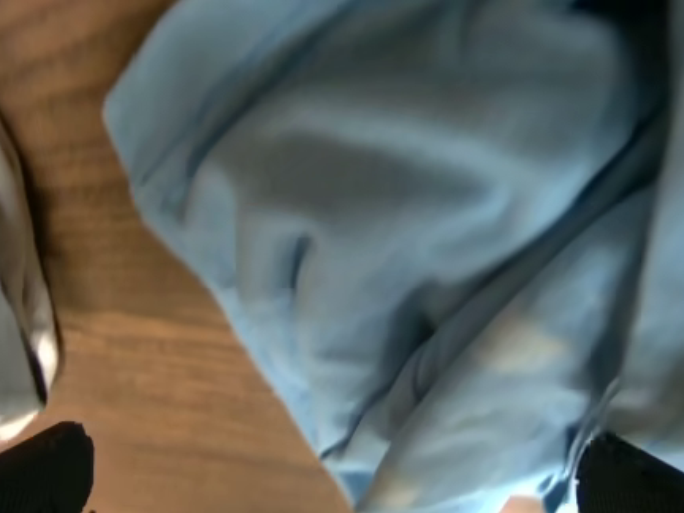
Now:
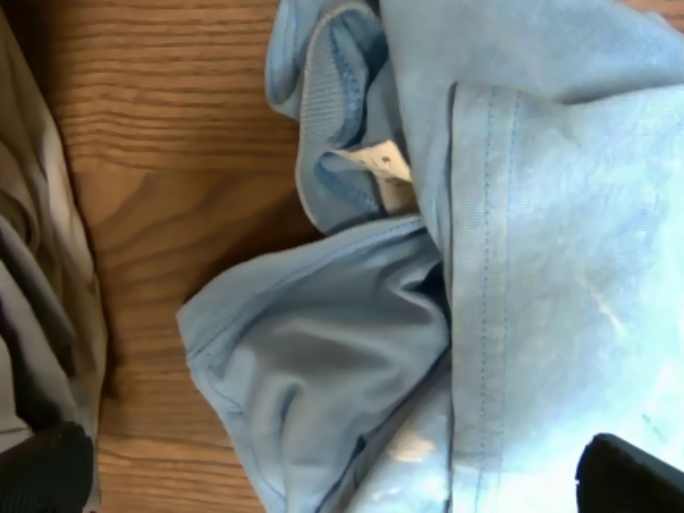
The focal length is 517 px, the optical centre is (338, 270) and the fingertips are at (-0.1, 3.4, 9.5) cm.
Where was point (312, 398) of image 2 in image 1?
[336, 257]
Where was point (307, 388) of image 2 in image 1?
[326, 241]
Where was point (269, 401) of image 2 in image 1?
[266, 261]
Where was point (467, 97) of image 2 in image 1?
out of view
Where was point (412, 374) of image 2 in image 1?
[535, 208]
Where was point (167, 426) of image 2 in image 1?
[139, 296]
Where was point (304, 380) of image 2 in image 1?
[320, 227]
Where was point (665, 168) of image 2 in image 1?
out of view
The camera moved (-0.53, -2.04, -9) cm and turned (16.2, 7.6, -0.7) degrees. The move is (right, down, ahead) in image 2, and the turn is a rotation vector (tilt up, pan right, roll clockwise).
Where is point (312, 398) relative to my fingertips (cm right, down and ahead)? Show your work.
Match in image 1: (336, 257)
Lens distortion: small
Corrected for the turn = (336, 257) rotated by (-16.2, -7.6, 0.7) degrees = (265, 407)
Disparity in x = 265 − 312 = -47 px
Pixels from centre = 265 − 338 = -73 px
Depth = (focal length × move right − pixels from centre × move ahead) / disparity = (517 × (-0.53) − (-73) × (-9)) / (-47) = (-274.01 − 657) / (-47) = -931.01 / (-47) = 19.8 cm
Right of the camera = (x − centre x) × depth / focal length = (312 − 338) × 19.8 / 517 = -1.0 cm
Down from the camera = (y − centre y) × depth / focal length = (398 − 270) × 19.8 / 517 = 4.9 cm
From the fingertips = (right, down, depth) − fingertips = (-1.0, 4.9, 19.8) − (-0.1, 3.4, 9.5) = (-0.9, 1.5, 10.3) cm
Is that point where the fingertips would close? no
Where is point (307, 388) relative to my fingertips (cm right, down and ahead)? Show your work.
Match in image 1: (326, 241)
Lens distortion: small
Corrected for the turn = (326, 241) rotated by (-16.2, -7.6, 0.7) degrees = (255, 389)
Disparity in x = 255 − 307 = -52 px
Pixels from centre = 255 − 338 = -83 px
Depth = (focal length × move right − pixels from centre × move ahead) / disparity = (517 × (-0.53) − (-83) × (-9)) / (-52) = (-274.01 − 747) / (-52) = -1021.01 / (-52) = 19.6 cm
Right of the camera = (x − centre x) × depth / focal length = (307 − 338) × 19.6 / 517 = -1.2 cm
Down from the camera = (y − centre y) × depth / focal length = (388 − 270) × 19.6 / 517 = 4.5 cm
From the fingertips = (right, down, depth) − fingertips = (-1.2, 4.5, 19.6) − (-0.1, 3.4, 9.5) = (-1.1, 1.1, 10.1) cm
Is that point where the fingertips would close? no
